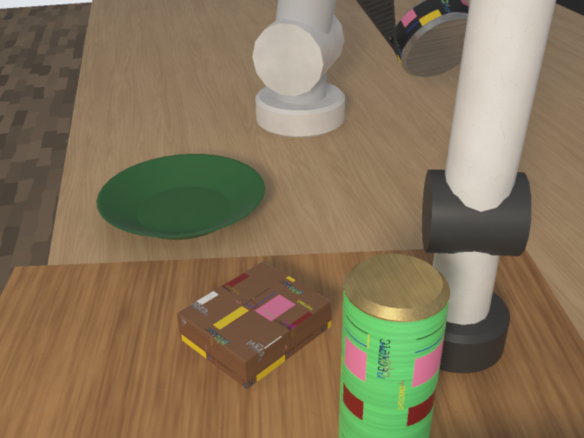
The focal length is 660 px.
Question: Say the depth of the plate at pixel (181, 195). Use centimeters. Tell me briefly.
Answer: Looks like 66.6cm.

Question: Give the depth of pixel (538, 309) relative to the camera. Use centimeters. Tell me briefly.
Answer: Roughly 51.6cm.

Question: Compare the depth of the can at pixel (432, 36) and the box at pixel (255, 322). Which is farther? Answer in a sentence.
Answer: That would be the can.

Question: need distance the box at pixel (255, 322) to the plate at pixel (181, 195)
Use centimeters. Answer in a sentence.
Answer: That's roughly 23.7cm.

Question: How far does pixel (290, 89) lie from the point of view of this shot in centimeters? Answer in a sentence.
Answer: The camera is 76.2cm from pixel (290, 89).

Question: From this vantage point, how far off is pixel (24, 145) in centimeters? Tell me briefly.
Answer: Roughly 257.5cm from the viewpoint.

Question: Could you tell me how far apart pixel (290, 89) and the can at pixel (432, 36) really are in centimeters? Answer in a sentence.
Answer: It's about 18.4cm.

Question: Range to pixel (387, 32) in centimeters? Answer in a sentence.
Answer: It's 63.5cm away.

